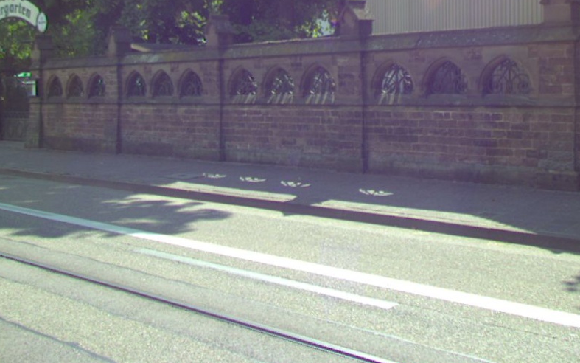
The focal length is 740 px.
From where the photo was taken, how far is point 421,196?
10091 mm

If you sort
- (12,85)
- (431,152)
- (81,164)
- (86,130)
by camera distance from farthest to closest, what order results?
(12,85)
(86,130)
(81,164)
(431,152)

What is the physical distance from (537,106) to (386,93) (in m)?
2.72

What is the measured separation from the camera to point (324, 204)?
9697mm

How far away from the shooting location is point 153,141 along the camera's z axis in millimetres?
16005

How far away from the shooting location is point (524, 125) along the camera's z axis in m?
10.2

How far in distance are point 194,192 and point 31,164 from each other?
6.52 meters

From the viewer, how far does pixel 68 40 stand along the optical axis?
2038 centimetres

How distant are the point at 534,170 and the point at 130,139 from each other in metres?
9.53

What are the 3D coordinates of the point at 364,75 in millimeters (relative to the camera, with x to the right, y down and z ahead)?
(1225, -1690, 11954)

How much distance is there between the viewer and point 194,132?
49.3 feet

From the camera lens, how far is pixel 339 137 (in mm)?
12380

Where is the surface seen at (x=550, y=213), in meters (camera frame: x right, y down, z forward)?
(2.97, 0.35, 8.44)

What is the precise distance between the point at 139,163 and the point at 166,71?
1.95 m

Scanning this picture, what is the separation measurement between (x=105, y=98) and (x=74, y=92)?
1.16 meters

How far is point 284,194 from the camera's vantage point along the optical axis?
1070 cm

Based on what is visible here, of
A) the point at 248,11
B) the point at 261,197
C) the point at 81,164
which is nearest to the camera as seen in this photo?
the point at 261,197

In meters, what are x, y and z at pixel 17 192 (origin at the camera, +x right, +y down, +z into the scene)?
(-4.41, 0.15, 12.11)

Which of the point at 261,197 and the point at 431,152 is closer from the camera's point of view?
the point at 261,197

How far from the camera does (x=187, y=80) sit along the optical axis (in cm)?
1528

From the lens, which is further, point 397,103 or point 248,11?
point 248,11

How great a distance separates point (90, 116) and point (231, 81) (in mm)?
4975

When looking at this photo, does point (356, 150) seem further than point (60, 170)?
No
